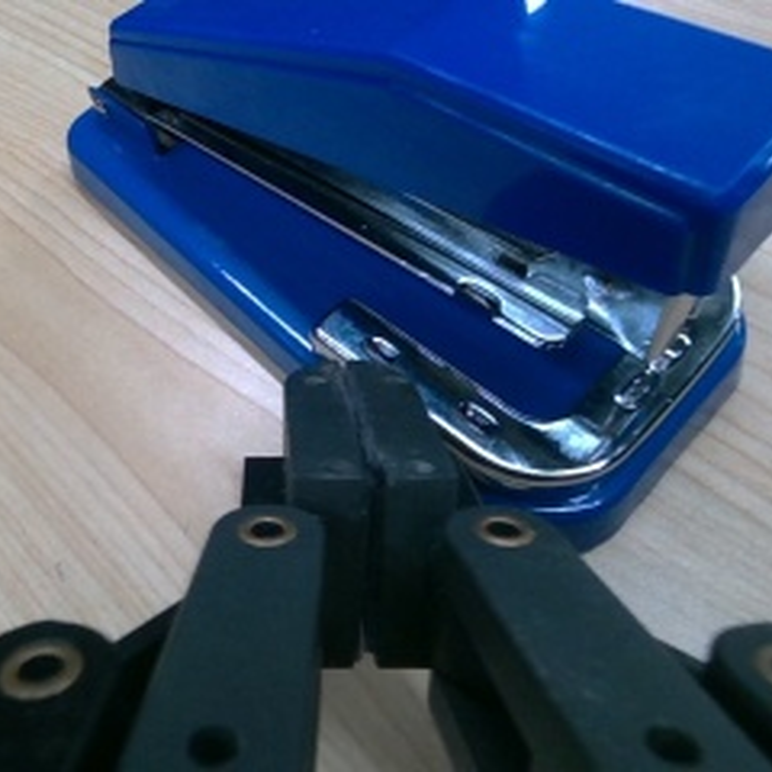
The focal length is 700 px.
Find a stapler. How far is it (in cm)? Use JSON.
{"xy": [377, 226], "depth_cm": 10.0}
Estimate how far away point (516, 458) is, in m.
0.091
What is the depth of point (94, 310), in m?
0.139
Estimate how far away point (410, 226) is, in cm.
9.8
